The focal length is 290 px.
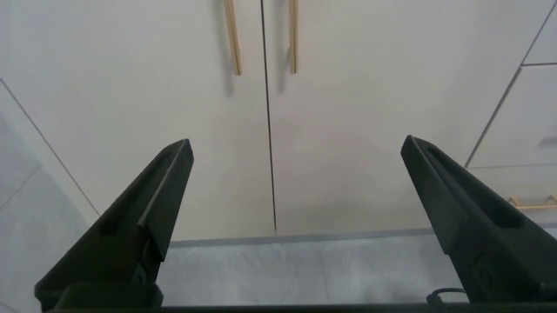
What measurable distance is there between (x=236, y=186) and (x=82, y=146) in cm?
28.0

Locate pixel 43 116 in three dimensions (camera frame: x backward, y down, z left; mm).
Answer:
(-448, -69, 374)

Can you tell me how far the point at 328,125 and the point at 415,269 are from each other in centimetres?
51.7

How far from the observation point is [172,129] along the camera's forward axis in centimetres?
46.9

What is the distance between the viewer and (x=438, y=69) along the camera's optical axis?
1.368 ft

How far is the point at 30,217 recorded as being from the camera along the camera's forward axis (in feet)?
1.644

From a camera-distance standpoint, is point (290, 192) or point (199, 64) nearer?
point (199, 64)

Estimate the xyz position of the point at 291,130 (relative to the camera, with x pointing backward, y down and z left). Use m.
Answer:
(-0.480, -0.048, -0.023)

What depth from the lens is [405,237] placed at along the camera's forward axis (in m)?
0.806

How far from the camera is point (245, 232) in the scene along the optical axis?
67.7 centimetres

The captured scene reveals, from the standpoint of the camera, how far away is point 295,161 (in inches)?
20.73

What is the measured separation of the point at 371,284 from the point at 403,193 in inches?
10.69

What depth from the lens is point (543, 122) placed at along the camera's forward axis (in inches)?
19.35

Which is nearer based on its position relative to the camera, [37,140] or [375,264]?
[37,140]

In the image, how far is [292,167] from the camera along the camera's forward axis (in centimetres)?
53.7

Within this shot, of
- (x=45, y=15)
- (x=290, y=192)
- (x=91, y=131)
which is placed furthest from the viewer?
(x=290, y=192)

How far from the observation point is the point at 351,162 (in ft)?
1.755

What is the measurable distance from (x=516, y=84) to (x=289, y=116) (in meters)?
0.359

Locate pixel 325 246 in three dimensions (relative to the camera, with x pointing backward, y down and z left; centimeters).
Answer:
(-78.8, 24.3, -13.4)

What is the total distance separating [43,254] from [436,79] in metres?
0.748

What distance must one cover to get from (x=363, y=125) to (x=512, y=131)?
0.278 m

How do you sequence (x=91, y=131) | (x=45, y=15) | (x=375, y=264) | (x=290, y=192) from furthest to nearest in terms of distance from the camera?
(x=375, y=264)
(x=290, y=192)
(x=91, y=131)
(x=45, y=15)

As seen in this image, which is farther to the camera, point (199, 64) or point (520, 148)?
point (520, 148)
